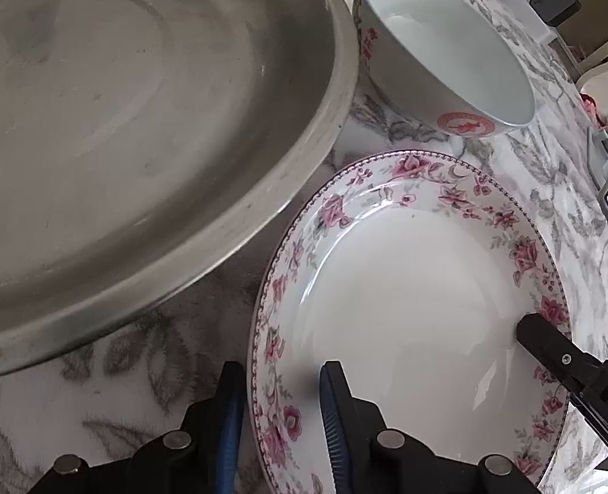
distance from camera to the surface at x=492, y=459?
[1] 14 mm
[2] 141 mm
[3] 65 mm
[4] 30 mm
[3]
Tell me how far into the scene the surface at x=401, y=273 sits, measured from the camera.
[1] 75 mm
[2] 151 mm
[2]
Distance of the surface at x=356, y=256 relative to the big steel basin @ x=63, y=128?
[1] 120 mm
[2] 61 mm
[1]
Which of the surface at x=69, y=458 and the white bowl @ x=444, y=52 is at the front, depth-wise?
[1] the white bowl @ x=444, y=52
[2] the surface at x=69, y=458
[2]
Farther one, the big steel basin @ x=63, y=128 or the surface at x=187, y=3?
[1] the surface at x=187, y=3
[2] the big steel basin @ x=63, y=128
[1]
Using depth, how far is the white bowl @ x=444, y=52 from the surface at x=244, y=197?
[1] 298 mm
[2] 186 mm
[2]
